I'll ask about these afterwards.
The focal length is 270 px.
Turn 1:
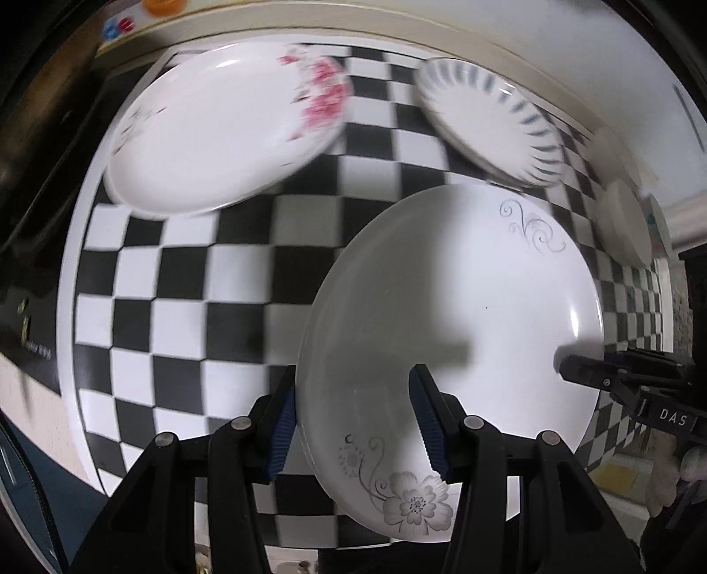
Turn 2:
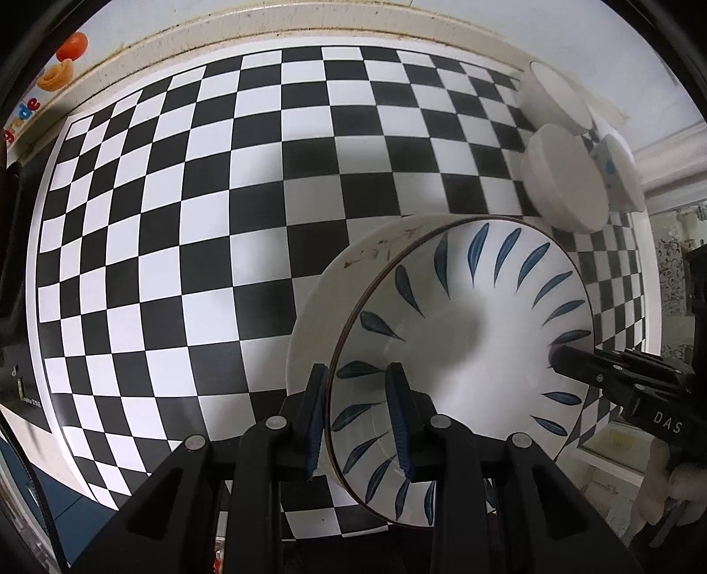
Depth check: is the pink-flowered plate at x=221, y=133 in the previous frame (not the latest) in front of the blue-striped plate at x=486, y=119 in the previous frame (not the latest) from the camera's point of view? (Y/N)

Y

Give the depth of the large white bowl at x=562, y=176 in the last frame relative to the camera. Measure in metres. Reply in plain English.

The distance between the camera and the large white bowl at x=562, y=176 in the last frame comes out to 0.158 m.

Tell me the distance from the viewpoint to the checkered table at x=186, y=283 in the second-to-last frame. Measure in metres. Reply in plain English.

The camera depth at the checkered table at x=186, y=283 in the second-to-last frame is 0.160 m.

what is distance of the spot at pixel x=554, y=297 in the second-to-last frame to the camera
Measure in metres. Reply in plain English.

Seen from the camera, the spot at pixel x=554, y=297 in the second-to-last frame lies at a depth of 0.143 m.

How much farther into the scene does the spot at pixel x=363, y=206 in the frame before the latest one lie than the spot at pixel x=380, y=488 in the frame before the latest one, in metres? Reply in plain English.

The spot at pixel x=363, y=206 in the frame before the latest one is more remote from the camera than the spot at pixel x=380, y=488 in the frame before the latest one by 0.079 m.

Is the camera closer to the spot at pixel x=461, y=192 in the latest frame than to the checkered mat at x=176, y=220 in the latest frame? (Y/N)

N

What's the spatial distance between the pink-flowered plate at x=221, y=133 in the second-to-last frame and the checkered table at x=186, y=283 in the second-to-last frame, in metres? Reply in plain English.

The pink-flowered plate at x=221, y=133 in the second-to-last frame and the checkered table at x=186, y=283 in the second-to-last frame sit about 0.131 m from each other.

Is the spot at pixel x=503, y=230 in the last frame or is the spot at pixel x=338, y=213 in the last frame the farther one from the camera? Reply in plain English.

Between the spot at pixel x=503, y=230 in the last frame and the spot at pixel x=338, y=213 in the last frame, the one lying at greater depth is the spot at pixel x=338, y=213 in the last frame.

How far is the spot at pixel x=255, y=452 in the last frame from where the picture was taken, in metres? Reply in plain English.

The camera sees the spot at pixel x=255, y=452 in the last frame at a depth of 0.061 m.

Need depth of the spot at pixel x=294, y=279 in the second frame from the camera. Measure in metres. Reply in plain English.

Seen from the camera, the spot at pixel x=294, y=279 in the second frame lies at a depth of 0.178 m.

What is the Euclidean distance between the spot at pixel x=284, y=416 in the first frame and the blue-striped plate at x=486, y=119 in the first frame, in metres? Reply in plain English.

The spot at pixel x=284, y=416 in the first frame and the blue-striped plate at x=486, y=119 in the first frame are 0.324 m apart.

